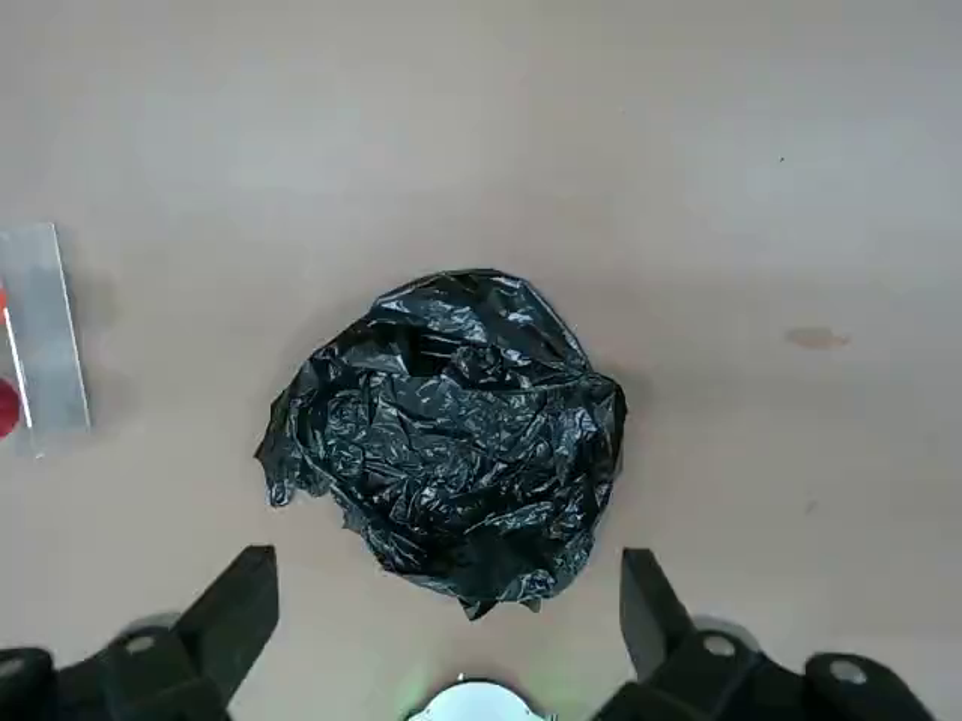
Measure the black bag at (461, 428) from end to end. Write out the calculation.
Physical size ≈ 33.7 cm
Edges: (322, 348), (602, 510)
Apparent size = √((602 - 322)² + (510 - 348)²) = 323 px
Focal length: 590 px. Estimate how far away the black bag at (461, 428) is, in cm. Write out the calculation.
Depth = focal length · physical size / apparent size = 590 · 33.7 / 323 = 61.6 cm
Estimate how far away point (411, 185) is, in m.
0.592
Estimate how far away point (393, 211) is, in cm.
59.8
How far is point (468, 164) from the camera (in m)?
0.587
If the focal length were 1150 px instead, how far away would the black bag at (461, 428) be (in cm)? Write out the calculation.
Depth = focal length · physical size / apparent size = 1150 · 33.7 / 323 = 120.0 cm
